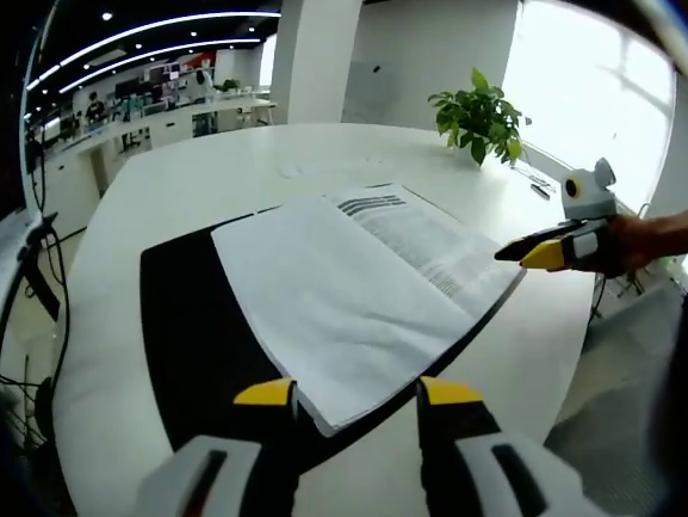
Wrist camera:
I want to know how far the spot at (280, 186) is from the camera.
~0.444 m

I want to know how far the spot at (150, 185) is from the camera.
~0.435 m

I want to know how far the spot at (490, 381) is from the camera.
~0.186 m

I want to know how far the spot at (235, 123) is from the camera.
~3.991 m

